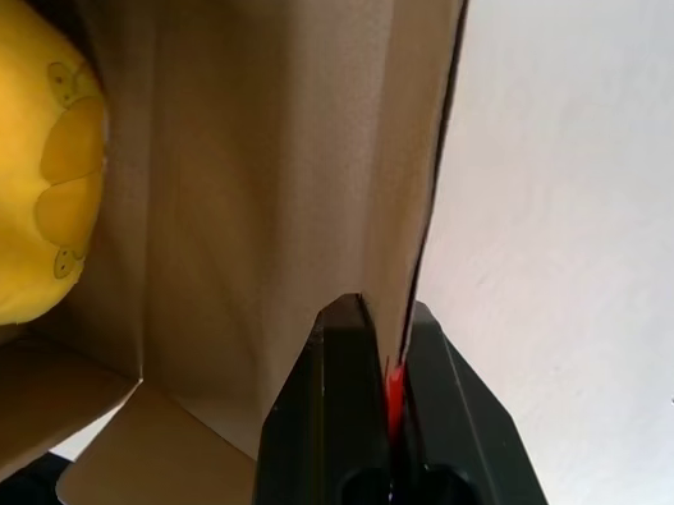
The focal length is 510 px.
How far from the camera would you say the spot at pixel <111, 105> is? Its depth is about 165 millimetres.
Next, the distance between the red tape near <391, 398> and the spot at pixel <111, 105>. Approximately 143 millimetres.
need distance the spot at pixel <655, 37> to the spot at pixel <599, 371> It's about 110 millimetres.
Say the depth of the spot at pixel <567, 298>. Somewhere near 175 millimetres.
If you measured from the camera, would the spot at pixel <599, 371> or the red tape near <391, 398> be closer? The nearer one is the red tape near <391, 398>.
Work out how far the spot at pixel <35, 142> is from the spot at pixel <73, 133>. Approximately 11 millimetres.
